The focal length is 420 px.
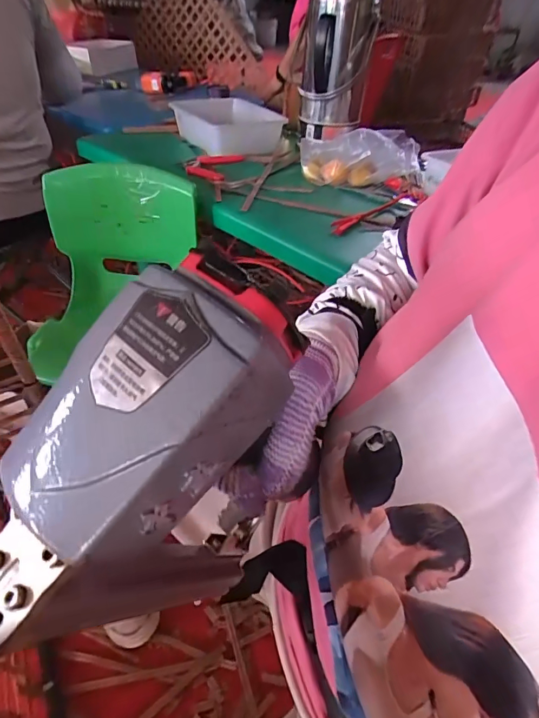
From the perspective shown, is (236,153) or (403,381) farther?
(236,153)

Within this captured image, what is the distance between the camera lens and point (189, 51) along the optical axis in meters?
1.810

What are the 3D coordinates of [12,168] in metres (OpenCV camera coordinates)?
(-0.616, -0.456, 1.011)

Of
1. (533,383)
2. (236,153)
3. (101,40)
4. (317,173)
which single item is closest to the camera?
(533,383)

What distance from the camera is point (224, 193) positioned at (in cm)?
85.0

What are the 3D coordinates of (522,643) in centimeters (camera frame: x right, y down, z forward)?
(8.8, 9.9, 14.7)

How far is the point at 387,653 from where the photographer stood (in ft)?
0.617

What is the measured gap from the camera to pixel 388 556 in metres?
0.201

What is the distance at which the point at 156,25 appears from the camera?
5.789 ft

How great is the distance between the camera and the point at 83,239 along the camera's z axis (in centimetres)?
85.2

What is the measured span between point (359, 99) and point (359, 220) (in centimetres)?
41.8

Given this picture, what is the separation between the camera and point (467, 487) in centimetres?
17.9

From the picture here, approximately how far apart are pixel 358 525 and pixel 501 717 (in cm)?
8.9

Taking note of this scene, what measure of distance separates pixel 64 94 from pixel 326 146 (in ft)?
3.041

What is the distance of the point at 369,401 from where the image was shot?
0.243 meters

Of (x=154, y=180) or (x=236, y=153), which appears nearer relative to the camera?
(x=154, y=180)

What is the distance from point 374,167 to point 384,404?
77.1 centimetres

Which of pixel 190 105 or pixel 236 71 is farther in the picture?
pixel 236 71

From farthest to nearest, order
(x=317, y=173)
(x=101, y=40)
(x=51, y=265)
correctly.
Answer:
(x=101, y=40), (x=51, y=265), (x=317, y=173)

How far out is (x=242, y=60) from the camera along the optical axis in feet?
5.920

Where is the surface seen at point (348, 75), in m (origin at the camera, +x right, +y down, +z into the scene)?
(0.172, -0.621, 0.926)

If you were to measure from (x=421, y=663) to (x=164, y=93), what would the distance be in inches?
63.71

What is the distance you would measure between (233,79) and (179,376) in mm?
2092
